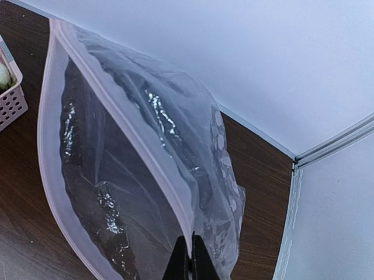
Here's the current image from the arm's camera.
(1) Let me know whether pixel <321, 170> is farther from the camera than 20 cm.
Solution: yes
